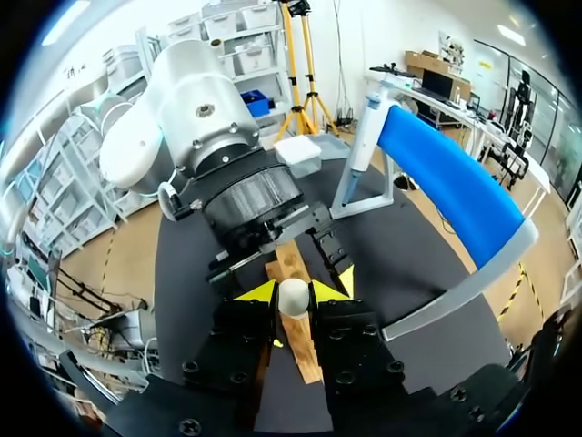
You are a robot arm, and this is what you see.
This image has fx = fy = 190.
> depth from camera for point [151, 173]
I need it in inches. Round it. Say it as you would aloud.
eight inches
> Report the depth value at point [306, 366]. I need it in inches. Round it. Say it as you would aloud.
nine inches
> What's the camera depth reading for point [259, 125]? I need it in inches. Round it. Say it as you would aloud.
eighty inches
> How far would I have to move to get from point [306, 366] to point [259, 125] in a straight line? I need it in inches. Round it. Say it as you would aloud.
eighty-eight inches
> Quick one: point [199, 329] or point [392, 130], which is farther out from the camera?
point [199, 329]
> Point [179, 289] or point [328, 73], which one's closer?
point [179, 289]
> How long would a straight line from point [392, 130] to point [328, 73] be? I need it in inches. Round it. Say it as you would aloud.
ninety-three inches
